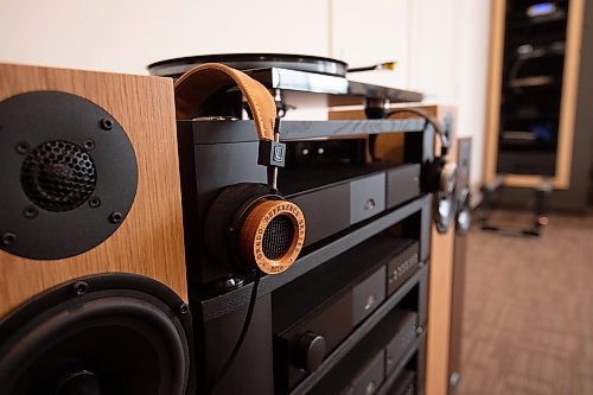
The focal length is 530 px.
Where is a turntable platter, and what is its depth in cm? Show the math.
Position in the image: (250, 63)
Endpoints: (148, 65), (345, 63)
Span in the image = sqrt((345 - 148)^2 + (65 - 63)^2) = 197 px
Physical span ≈ 27.6 cm
Distance from the camera = focal length * physical span / span in the image = 530 * 27.6 / 197 = 74.3 cm
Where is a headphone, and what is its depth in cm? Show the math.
Position in the image: (246, 205)
Endpoints: (217, 63), (269, 272)
Span in the image = sqrt((269 - 217)^2 + (272 - 63)^2) = 215 px
Physical span ≈ 22.8 cm
Distance from the camera = focal length * physical span / span in the image = 530 * 22.8 / 215 = 56.2 cm
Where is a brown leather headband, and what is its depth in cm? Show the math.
Position in the image: (218, 80)
Endpoints: (177, 80), (275, 109)
Span in the image = sqrt((275 - 177)^2 + (109 - 80)^2) = 102 px
Physical span ≈ 11.8 cm
Distance from the camera = focal length * physical span / span in the image = 530 * 11.8 / 102 = 61.3 cm
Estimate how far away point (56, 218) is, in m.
0.45
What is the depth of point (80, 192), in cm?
46.3
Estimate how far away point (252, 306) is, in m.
0.60
